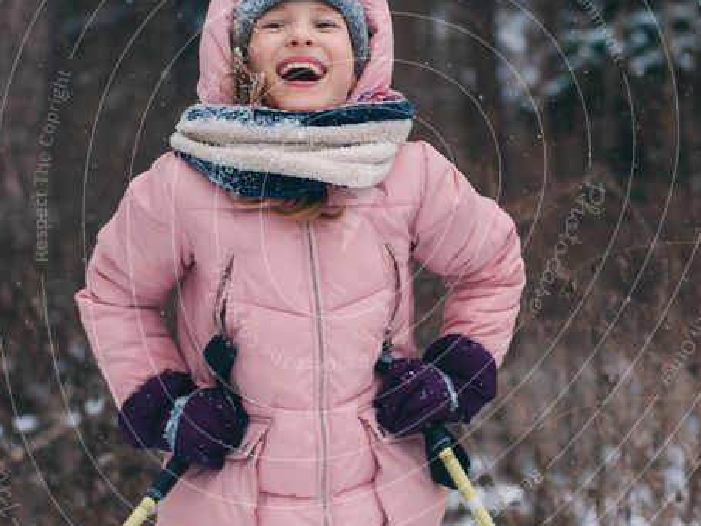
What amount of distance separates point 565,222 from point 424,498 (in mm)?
1065

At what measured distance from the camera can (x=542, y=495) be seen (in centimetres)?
327

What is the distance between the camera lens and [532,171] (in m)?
3.36

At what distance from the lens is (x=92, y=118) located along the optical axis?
11.6ft

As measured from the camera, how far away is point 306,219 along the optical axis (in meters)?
2.40

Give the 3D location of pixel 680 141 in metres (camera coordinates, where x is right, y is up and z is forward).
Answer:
(0.95, 0.35, 3.51)

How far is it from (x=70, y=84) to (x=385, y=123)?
1390 millimetres

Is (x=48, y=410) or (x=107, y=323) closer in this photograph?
(x=107, y=323)

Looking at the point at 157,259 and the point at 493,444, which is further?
the point at 493,444

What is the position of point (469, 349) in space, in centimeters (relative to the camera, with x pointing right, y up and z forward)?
(25, -18, 252)

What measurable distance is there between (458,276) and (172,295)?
1143 millimetres

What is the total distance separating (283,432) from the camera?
2.43 meters

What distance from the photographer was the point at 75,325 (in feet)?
10.9

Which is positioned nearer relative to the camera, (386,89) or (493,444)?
(386,89)

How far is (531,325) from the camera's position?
3.29m

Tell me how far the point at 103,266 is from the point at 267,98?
1.59 feet

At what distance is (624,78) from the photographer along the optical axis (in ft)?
11.5

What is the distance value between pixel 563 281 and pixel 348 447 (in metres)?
1.06

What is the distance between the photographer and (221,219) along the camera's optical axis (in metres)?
2.43

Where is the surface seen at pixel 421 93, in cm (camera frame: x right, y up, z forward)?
(21, 51, 366)

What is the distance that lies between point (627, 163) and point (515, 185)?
0.38 m
